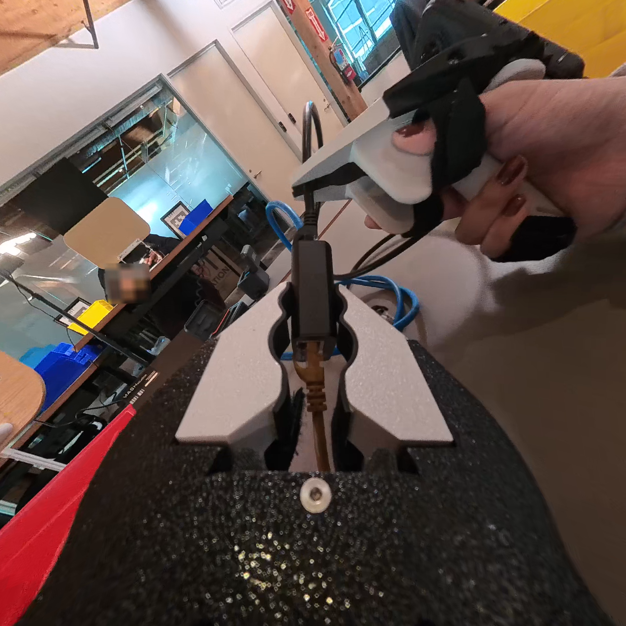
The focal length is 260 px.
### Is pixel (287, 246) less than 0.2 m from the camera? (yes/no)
no

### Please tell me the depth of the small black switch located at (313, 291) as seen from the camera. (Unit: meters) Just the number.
0.13

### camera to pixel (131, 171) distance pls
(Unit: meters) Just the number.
3.24

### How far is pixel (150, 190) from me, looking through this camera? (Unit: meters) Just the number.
3.33

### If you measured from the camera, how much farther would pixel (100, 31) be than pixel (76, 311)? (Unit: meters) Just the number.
0.83

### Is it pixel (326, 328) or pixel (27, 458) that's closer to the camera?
pixel (326, 328)

